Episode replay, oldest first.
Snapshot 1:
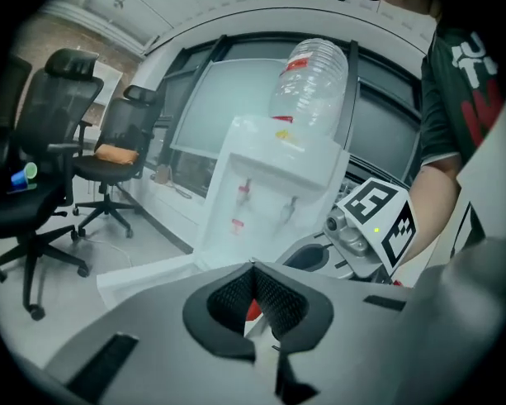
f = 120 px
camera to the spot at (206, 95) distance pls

The camera is 115.2 centimetres from the spot at (206, 95).

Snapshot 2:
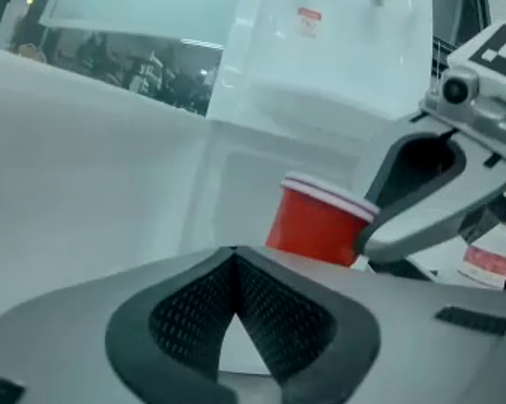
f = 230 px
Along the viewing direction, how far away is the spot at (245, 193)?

Depth: 32.2 centimetres.

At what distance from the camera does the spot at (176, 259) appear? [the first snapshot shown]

Maybe 34.1 centimetres.

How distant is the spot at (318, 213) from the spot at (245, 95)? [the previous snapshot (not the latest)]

Close to 134.2 centimetres.

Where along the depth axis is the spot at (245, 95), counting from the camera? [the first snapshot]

Close to 102.1 centimetres.

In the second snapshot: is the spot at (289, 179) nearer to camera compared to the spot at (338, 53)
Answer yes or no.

Yes.

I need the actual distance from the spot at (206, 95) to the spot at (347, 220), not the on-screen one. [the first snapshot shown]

Estimated: 177.5 centimetres.

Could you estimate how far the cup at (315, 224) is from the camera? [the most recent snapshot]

The camera is 12.8 centimetres from the cup at (315, 224).

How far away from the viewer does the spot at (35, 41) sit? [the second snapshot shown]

Looks like 72.0 centimetres.

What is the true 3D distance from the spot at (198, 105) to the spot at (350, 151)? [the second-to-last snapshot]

Somewhere around 167.4 centimetres.

